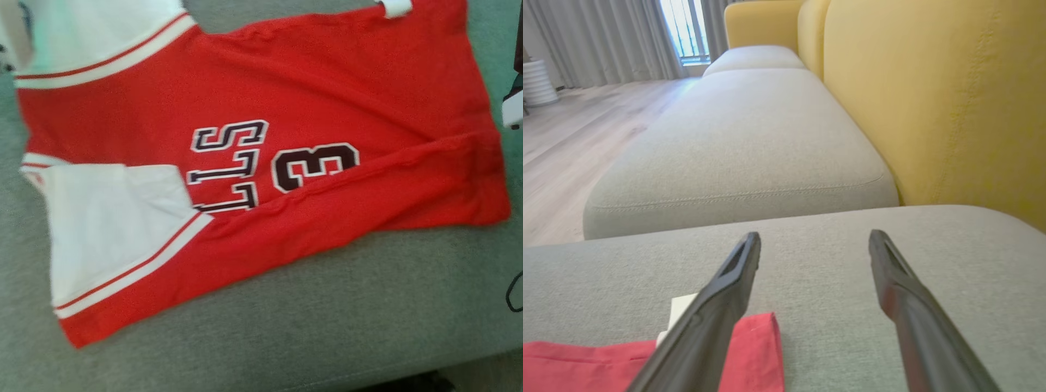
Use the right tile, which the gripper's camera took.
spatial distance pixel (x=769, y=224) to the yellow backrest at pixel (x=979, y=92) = 322 millimeters
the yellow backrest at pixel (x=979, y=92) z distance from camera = 335 millimeters
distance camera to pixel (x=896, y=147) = 508 millimeters
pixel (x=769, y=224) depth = 327 millimeters
